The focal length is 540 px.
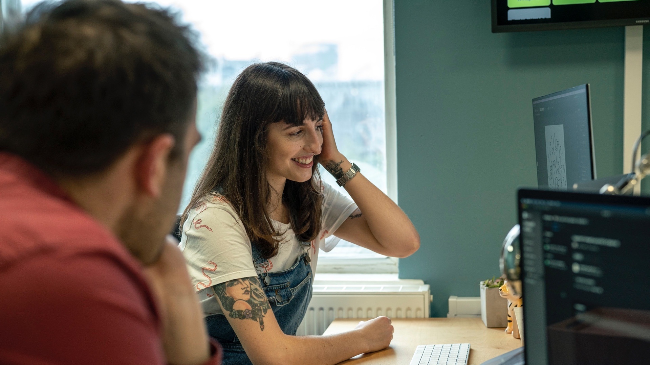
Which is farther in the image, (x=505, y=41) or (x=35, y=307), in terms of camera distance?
(x=505, y=41)

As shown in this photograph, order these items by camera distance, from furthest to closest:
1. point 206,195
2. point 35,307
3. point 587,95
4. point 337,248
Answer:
point 337,248, point 206,195, point 587,95, point 35,307

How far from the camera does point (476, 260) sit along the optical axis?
2.05 m

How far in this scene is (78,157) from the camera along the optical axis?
52 centimetres

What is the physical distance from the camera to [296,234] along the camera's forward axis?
5.27 feet

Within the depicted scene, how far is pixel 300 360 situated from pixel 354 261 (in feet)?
3.32

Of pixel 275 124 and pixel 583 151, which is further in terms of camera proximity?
pixel 275 124

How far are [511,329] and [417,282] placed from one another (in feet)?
1.55

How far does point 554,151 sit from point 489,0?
33.6 inches

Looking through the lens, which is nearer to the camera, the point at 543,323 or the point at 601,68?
the point at 543,323

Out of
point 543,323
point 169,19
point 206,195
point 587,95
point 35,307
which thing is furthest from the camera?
point 206,195

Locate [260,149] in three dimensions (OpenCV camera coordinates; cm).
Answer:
(-18, -9, 148)

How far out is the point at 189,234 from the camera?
138 centimetres

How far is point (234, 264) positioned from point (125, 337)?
845 mm

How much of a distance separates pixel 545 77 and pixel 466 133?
342mm

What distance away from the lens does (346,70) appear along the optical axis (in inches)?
86.6

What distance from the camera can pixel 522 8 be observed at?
1.87m

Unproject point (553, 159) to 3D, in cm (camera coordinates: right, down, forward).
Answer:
(57, -6, 136)

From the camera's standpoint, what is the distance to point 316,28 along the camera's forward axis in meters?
2.21

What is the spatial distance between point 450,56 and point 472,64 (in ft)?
0.28

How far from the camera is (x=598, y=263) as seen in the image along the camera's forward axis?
2.15ft

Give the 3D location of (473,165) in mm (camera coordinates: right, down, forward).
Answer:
(555, -64, 2021)

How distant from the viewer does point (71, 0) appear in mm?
558
